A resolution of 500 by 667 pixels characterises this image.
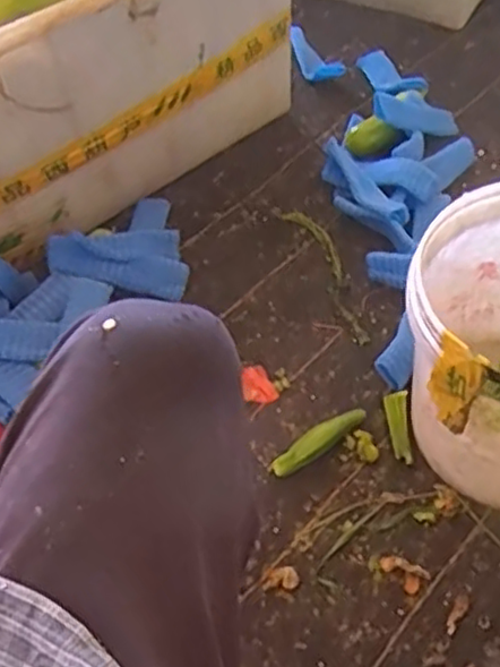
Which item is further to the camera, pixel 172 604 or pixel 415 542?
pixel 415 542

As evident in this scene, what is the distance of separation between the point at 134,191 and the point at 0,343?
1.018 feet

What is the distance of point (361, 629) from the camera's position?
74.1 centimetres

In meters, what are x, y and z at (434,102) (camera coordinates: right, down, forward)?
(0.302, -0.377, 1.187)

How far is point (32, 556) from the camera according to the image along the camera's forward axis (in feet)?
1.28

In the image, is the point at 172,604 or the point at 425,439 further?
the point at 425,439

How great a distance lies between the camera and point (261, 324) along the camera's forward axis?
96.0cm

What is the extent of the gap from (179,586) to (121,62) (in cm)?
69.0

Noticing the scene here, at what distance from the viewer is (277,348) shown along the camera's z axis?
3.058ft

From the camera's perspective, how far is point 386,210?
972mm

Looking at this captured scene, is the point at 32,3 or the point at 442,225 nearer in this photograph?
the point at 442,225

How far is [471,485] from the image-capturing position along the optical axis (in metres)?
0.76

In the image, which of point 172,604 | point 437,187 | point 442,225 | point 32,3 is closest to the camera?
point 172,604

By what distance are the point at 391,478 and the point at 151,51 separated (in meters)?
0.59

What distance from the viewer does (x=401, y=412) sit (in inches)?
33.84

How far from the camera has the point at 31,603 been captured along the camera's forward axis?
1.236 feet

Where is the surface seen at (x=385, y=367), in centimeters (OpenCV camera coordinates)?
(15.7, 3.8, 86.3)

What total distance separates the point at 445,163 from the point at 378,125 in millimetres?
112

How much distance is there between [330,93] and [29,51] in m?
0.58

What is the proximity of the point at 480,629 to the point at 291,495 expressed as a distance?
226mm

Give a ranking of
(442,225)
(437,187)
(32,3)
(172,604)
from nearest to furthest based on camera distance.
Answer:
(172,604), (442,225), (32,3), (437,187)

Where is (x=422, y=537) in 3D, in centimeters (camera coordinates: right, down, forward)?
(17.9, 20.9, 78.2)

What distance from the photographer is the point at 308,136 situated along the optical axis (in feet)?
3.85
